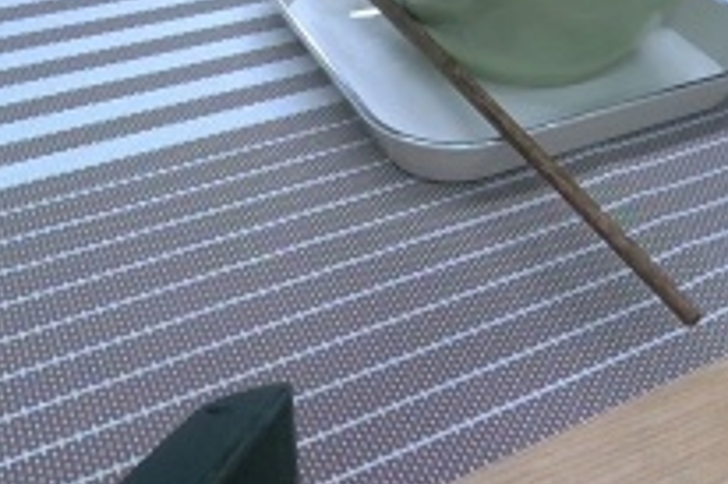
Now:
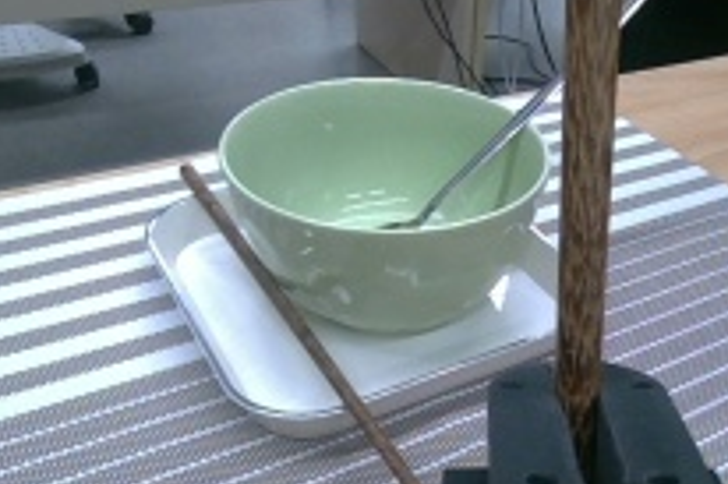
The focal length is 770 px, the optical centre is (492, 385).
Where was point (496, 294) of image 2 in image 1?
[649, 46]
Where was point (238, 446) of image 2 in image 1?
[378, 189]
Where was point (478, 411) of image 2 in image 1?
[637, 164]
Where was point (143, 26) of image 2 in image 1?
out of view
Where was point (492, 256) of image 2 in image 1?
out of view
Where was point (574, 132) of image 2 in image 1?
out of view
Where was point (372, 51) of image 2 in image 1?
out of view
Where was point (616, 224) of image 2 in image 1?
out of view
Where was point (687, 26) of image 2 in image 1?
out of view
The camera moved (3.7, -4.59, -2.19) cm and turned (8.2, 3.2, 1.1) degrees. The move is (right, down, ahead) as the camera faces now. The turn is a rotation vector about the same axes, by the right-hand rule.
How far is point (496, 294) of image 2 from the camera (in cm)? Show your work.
Same point in image 1: (649, 46)
Lens distortion: small
Corrected for the turn = (649, 46) rotated by (-8.2, -3.2, -1.1) degrees = (593, 171)
Disparity in y = 171 − 294 = -123 px
Pixels from centre = 171 − 385 = -214 px
Depth = (focal length × move down − pixels from centre × move ahead) / disparity = (770 × (-4.59) − (-214) × (-2.19)) / (-123) = (-3534.3 − 468.66) / (-123) = -4002.96 / (-123) = 32.5 cm
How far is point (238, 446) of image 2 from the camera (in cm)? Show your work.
Same point in image 1: (378, 189)
Lens distortion: small
Corrected for the turn = (378, 189) rotated by (-8.2, -3.2, -1.1) degrees = (334, 304)
Disparity in y = 304 − 446 = -142 px
Pixels from centre = 304 − 385 = -81 px
Depth = (focal length × move down − pixels from centre × move ahead) / disparity = (770 × (-4.59) − (-81) × (-2.19)) / (-142) = (-3534.3 − 177.39) / (-142) = -3711.69 / (-142) = 26.1 cm
